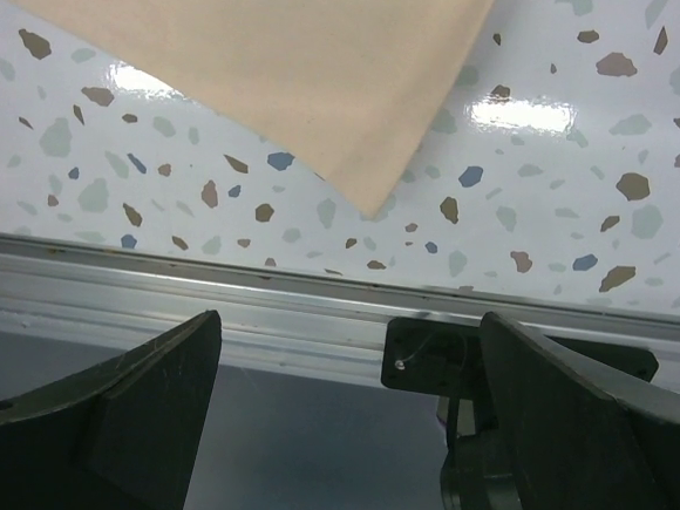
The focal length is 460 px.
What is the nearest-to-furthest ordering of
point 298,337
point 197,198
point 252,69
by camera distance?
point 252,69
point 197,198
point 298,337

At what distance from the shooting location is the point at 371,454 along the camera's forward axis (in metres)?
0.445

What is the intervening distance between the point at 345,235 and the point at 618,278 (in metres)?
0.189

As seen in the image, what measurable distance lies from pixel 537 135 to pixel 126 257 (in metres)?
0.310

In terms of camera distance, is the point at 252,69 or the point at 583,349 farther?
the point at 583,349

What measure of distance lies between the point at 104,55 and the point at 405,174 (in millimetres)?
196

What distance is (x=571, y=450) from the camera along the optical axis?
8.5cm

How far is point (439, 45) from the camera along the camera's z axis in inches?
9.78

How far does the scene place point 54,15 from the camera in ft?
0.903

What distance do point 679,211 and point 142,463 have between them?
31.4cm

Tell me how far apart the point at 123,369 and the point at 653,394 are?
101 millimetres

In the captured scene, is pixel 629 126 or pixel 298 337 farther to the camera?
pixel 298 337

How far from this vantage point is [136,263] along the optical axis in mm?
369

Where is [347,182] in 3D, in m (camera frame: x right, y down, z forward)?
(0.005, -0.047, 0.301)

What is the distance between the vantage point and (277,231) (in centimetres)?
33.1

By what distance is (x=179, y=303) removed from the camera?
0.381m

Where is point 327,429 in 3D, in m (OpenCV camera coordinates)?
(-0.012, 0.166, 0.436)

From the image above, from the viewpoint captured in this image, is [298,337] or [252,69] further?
[298,337]

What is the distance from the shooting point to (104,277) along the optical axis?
1.240 ft

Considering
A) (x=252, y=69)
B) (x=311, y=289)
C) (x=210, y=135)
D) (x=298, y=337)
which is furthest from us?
(x=298, y=337)

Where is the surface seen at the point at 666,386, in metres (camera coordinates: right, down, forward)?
(0.250, 0.101, 0.340)

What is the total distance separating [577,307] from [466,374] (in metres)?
0.094

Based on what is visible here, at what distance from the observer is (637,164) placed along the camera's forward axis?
0.264m
